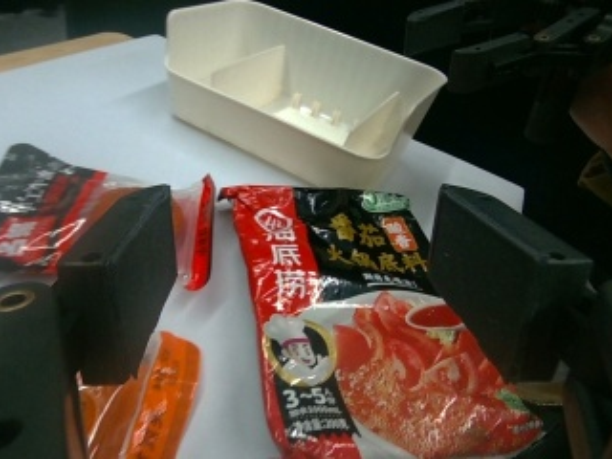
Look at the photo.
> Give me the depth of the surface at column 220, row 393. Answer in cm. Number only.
21
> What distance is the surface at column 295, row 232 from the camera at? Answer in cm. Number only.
27
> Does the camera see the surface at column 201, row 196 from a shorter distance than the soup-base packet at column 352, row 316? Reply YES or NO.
NO
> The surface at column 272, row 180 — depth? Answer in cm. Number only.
36
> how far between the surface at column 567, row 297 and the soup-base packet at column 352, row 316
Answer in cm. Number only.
17
